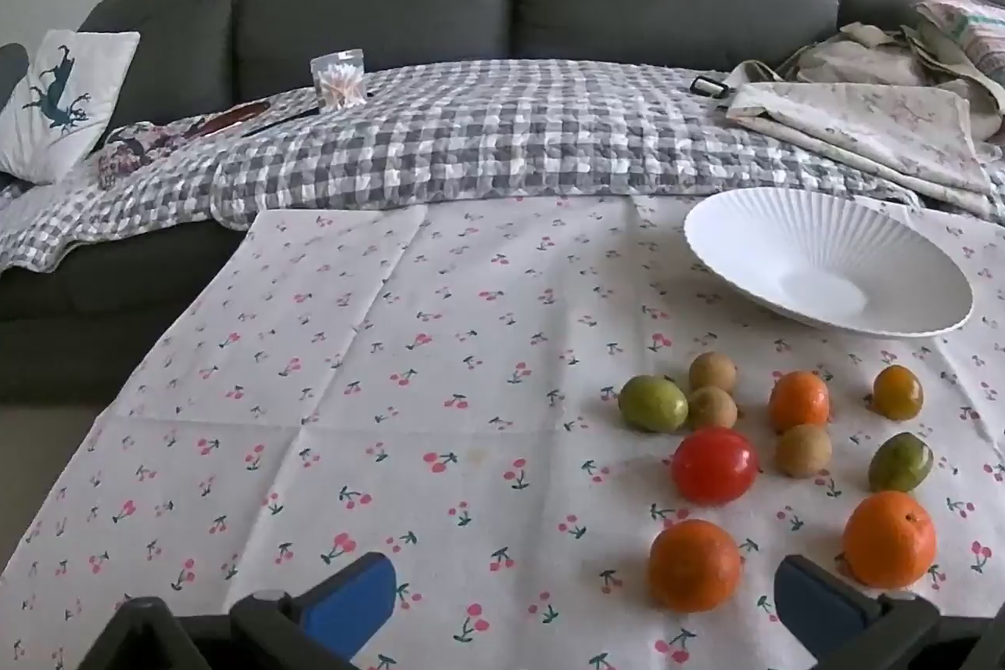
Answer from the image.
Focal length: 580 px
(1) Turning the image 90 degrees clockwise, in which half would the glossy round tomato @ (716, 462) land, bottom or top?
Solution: Bottom.
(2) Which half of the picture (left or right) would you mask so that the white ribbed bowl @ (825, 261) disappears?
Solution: Right.
